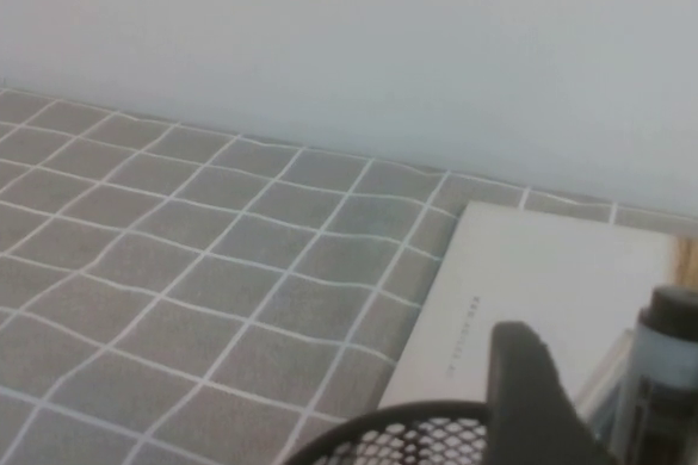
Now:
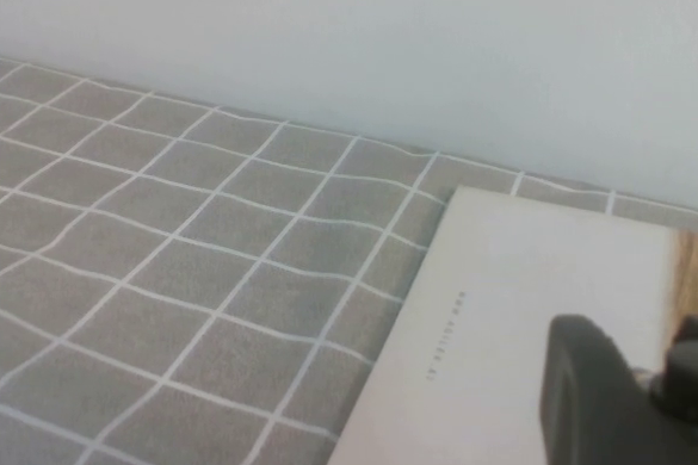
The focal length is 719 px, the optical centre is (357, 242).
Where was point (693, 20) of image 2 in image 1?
[682, 42]
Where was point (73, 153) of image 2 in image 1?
[108, 180]
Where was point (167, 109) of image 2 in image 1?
[194, 137]
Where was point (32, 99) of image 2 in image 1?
[67, 131]
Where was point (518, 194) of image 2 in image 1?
[526, 208]
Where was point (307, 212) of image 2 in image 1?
[328, 229]
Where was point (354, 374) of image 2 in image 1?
[379, 373]
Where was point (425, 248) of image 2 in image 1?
[440, 259]
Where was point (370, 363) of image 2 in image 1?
[393, 362]
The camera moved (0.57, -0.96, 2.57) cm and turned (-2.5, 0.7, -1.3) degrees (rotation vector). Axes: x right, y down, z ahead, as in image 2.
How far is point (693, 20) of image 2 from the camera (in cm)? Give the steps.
Match in image 1: (682, 42)
Lens distortion: small
Corrected for the turn = (682, 42) rotated by (2.5, -0.7, 1.3) degrees = (680, 16)
Shift in x = 680 - 693 = -13 px
Pixels from centre = 680 - 357 = 323 px
Depth = (focal length · move right - pixels from centre · move ahead) / shift = (719 · 0.57 - 323 · 2.57) / (-13) = (409.83 - 830.11) / (-13) = -420.28 / (-13) = 32.3 cm
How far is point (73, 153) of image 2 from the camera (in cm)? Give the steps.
Match in image 1: (108, 180)
Lens distortion: small
Corrected for the turn = (108, 180) rotated by (2.5, -0.7, 1.3) degrees = (99, 142)
Shift in x = 99 - 73 = 26 px
Pixels from centre = 99 - 357 = -258 px
Depth = (focal length · move right - pixels from centre · move ahead) / shift = (719 · 0.57 - (-258) · 2.57) / 26 = (409.83 - (-663.06)) / 26 = 1072.89 / 26 = 41.3 cm
